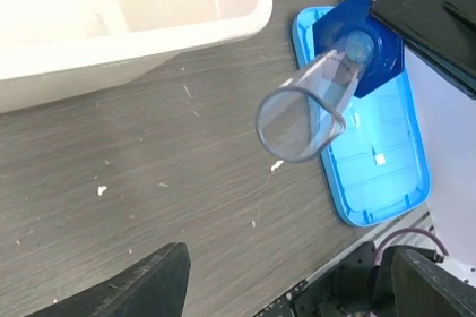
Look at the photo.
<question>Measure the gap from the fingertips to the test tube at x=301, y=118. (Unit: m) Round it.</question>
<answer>0.05 meters</answer>
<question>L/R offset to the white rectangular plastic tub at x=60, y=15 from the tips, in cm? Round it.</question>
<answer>21 centimeters left</answer>
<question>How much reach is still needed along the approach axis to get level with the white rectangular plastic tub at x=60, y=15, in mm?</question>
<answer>306 millimeters</answer>
